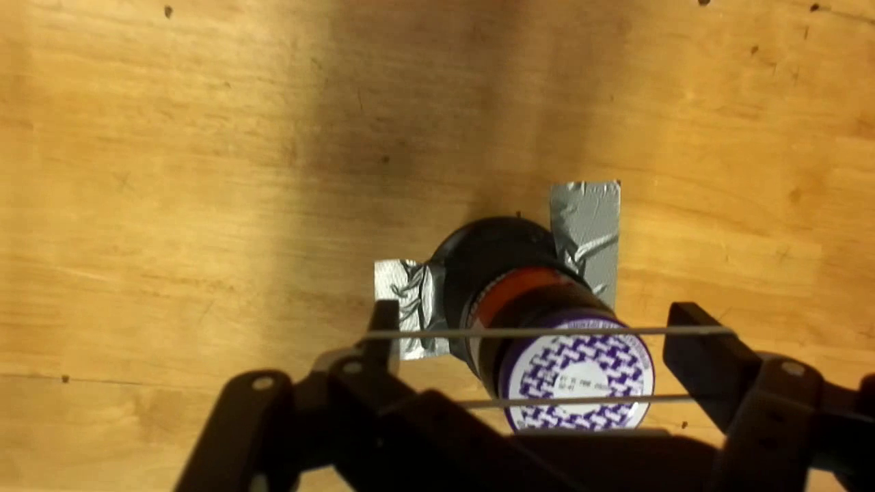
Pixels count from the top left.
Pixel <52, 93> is 0.0 cm above the table.
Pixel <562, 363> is 13.7 cm above the table.
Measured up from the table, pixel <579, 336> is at 13.8 cm.
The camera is 31.7 cm above the table.
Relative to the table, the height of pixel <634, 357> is 13.8 cm.
